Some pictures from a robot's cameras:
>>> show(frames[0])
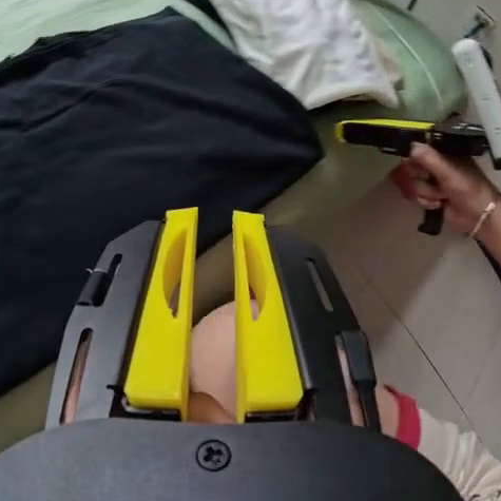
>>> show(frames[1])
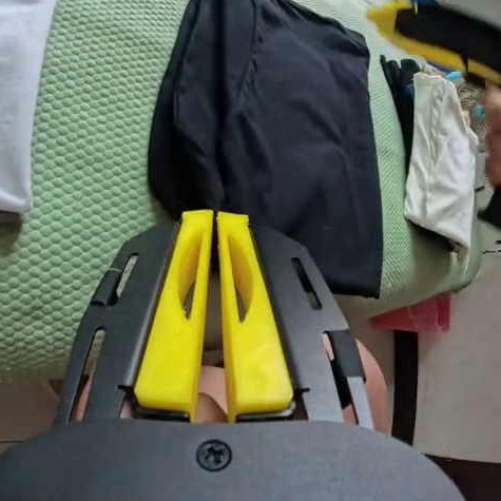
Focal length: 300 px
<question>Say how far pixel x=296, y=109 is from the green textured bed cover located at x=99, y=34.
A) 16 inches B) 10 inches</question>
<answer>B</answer>
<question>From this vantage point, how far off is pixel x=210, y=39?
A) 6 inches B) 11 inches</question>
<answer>B</answer>
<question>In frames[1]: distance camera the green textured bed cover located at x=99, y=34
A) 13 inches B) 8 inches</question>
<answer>B</answer>
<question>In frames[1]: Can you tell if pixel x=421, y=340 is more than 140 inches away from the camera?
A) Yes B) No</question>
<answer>B</answer>
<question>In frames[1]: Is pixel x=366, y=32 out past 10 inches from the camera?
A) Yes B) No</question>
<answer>A</answer>
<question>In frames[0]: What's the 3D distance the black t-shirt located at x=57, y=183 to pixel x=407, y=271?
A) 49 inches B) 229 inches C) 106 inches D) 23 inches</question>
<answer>A</answer>
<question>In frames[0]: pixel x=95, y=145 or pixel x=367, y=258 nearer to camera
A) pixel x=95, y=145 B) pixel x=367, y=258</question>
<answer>A</answer>
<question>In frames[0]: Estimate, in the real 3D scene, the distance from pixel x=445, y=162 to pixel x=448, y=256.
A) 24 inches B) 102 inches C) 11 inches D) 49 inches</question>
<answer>D</answer>
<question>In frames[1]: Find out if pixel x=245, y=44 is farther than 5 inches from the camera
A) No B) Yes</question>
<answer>B</answer>
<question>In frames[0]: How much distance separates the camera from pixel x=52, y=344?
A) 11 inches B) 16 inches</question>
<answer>A</answer>
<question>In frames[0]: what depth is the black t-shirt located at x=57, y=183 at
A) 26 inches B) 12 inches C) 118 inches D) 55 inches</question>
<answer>B</answer>
